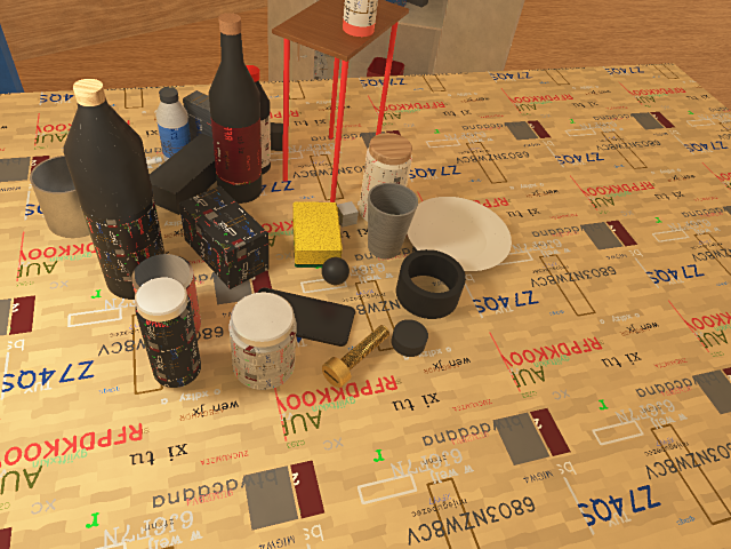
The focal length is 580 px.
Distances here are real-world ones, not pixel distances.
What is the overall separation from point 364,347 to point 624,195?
25.92 inches

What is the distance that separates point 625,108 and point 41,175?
3.997 feet

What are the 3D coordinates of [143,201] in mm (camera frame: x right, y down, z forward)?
(-279, -91, 733)

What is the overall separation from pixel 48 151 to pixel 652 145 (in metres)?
1.205

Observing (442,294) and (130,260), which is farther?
(442,294)

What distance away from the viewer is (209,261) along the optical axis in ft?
2.884

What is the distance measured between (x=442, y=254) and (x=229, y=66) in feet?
1.364

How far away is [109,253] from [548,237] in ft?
2.324

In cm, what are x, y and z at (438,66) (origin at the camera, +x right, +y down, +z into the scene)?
(27.6, -79.0, 222.7)

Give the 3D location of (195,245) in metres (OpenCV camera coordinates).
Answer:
(-0.259, -0.045, 0.894)

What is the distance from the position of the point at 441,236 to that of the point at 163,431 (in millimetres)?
533

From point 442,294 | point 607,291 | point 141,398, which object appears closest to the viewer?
point 141,398

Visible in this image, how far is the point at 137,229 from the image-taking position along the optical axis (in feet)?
2.459

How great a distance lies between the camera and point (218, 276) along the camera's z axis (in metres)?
0.878

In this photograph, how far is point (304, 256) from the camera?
0.894 metres

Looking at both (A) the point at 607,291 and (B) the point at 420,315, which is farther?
(A) the point at 607,291

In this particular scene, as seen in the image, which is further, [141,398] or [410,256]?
[410,256]

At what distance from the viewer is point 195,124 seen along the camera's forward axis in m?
1.049

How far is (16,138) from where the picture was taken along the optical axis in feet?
3.425

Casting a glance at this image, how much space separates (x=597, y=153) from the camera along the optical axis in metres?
1.221

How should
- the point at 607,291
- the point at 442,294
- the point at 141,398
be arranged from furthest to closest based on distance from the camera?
the point at 607,291, the point at 442,294, the point at 141,398

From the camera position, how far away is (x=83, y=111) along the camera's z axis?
64.2cm

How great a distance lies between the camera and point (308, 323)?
832 mm
